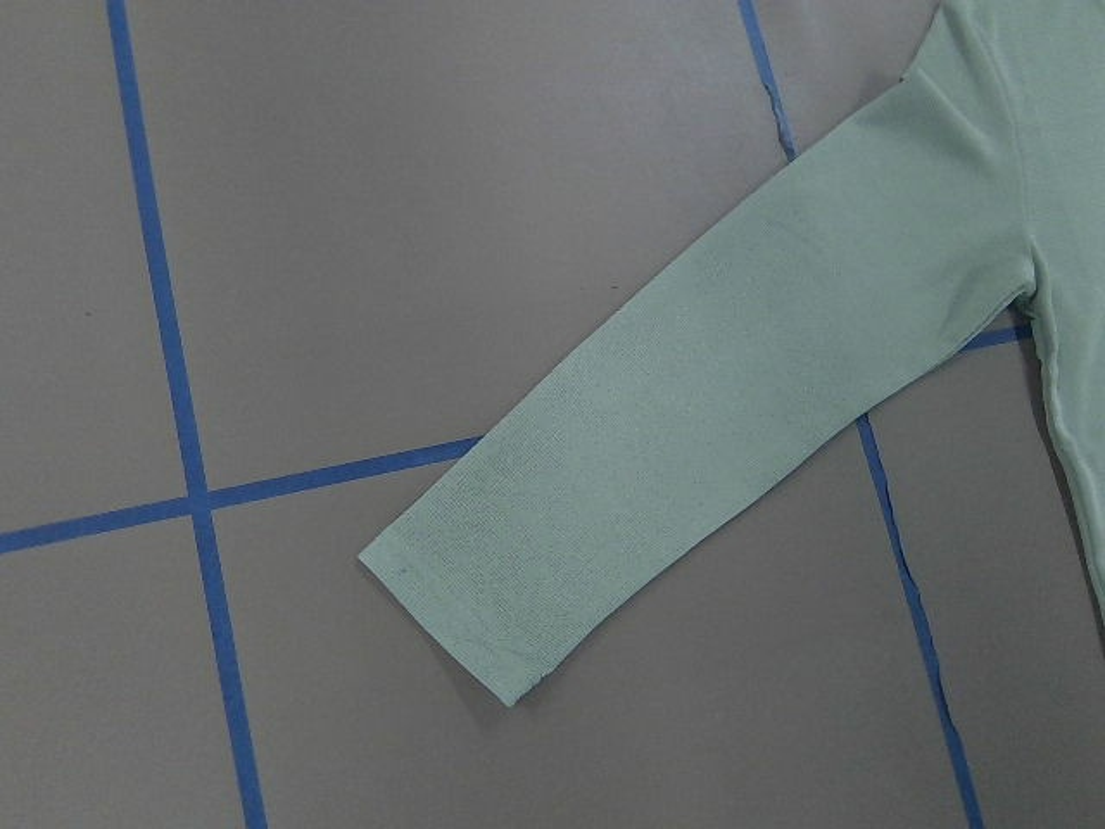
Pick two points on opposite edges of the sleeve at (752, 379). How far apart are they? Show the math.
Real size ≈ 14.9 cm
Edge pixels: (656, 275), (817, 448)
Size in the image = √((817 − 656)² + (448 − 275)²) = 236 px
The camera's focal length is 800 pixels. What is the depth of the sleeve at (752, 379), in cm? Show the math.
Distance from the camera = focal length × real size / size in the image = 800 × 14.9 / 236 = 50.5 cm
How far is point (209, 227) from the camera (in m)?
0.455
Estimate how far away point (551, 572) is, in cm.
45.8
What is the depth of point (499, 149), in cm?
49.9
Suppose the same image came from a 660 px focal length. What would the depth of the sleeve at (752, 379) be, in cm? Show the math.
Distance from the camera = focal length × real size / size in the image = 660 × 14.9 / 236 = 41.7 cm
